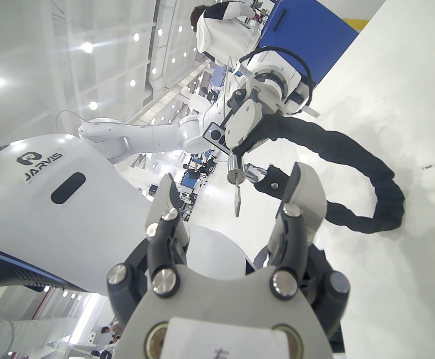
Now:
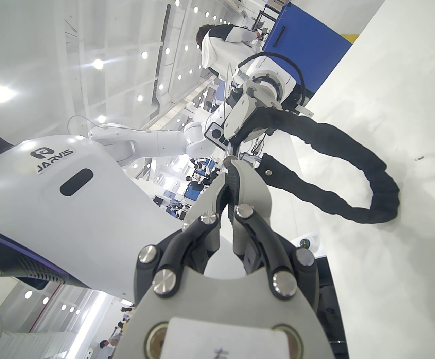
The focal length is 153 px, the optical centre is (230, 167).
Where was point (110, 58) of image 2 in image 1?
[100, 42]
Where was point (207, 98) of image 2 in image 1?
[203, 83]
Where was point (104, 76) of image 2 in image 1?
[94, 60]
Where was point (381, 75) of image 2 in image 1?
[390, 71]
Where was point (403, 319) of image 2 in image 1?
[402, 327]
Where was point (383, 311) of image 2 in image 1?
[382, 318]
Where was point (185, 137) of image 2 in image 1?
[181, 131]
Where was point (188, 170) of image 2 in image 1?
[185, 158]
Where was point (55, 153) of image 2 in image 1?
[43, 158]
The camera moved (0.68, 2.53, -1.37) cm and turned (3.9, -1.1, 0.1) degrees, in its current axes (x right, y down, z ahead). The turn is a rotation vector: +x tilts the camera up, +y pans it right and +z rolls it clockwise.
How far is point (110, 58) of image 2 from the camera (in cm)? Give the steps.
In image 1: (100, 42)
Lens distortion: small
Without the rotation = (100, 42) rotated by (-3.9, 1.1, -0.1) degrees = (111, 60)
Shift in y = 60 - 58 = 2 px, too small to triangulate
Estimated depth ≈ 305.9 cm
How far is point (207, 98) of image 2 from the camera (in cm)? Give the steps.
In image 1: (203, 83)
Lens distortion: small
Without the rotation = (203, 83) rotated by (-3.9, 1.1, -0.1) degrees = (207, 96)
Shift in y = 96 - 98 = -2 px, too small to triangulate
Estimated depth ≈ 568.4 cm
